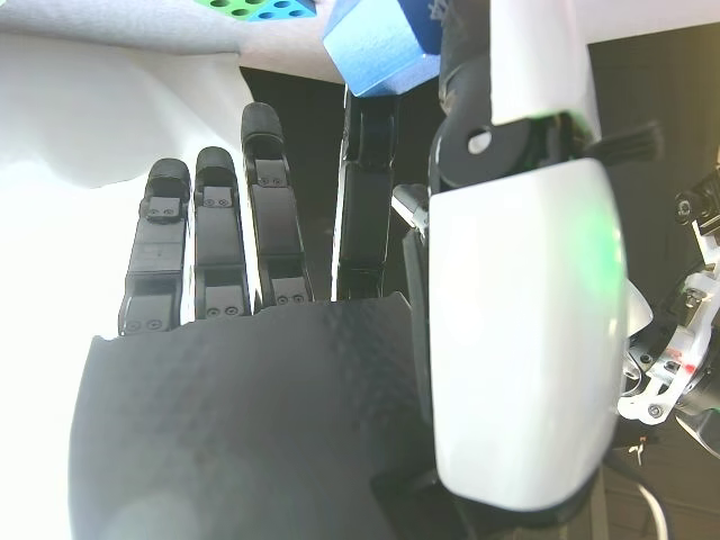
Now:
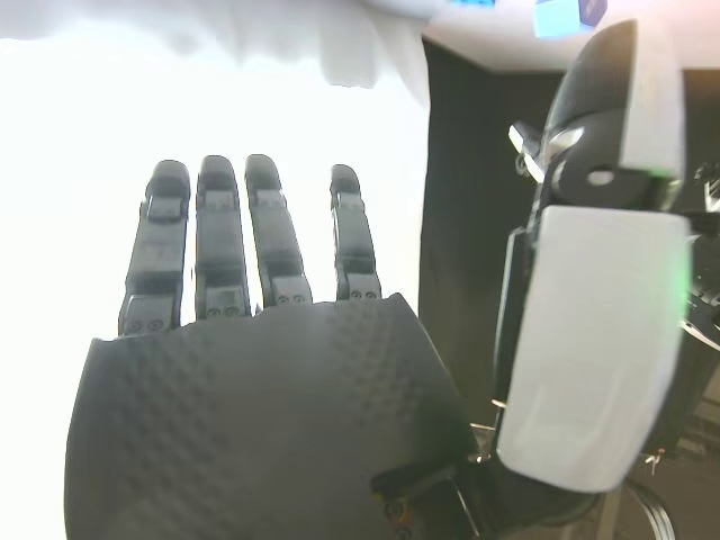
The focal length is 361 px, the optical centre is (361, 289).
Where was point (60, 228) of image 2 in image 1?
out of view
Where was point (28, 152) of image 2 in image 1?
out of view
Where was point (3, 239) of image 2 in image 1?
out of view
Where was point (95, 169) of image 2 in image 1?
out of view
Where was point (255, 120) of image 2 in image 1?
out of view
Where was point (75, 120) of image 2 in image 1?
out of view
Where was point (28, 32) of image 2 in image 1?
out of view
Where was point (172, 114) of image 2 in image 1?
out of view
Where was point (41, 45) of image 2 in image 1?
out of view
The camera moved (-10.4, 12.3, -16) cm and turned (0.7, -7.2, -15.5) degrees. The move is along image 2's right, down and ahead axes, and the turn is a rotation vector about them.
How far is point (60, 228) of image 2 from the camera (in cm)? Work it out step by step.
In image 1: out of view, so can't triangulate
Depth ≈ 29.9 cm
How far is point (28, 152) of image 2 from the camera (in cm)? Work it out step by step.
In image 1: out of view, so can't triangulate
Depth ≈ 27.3 cm
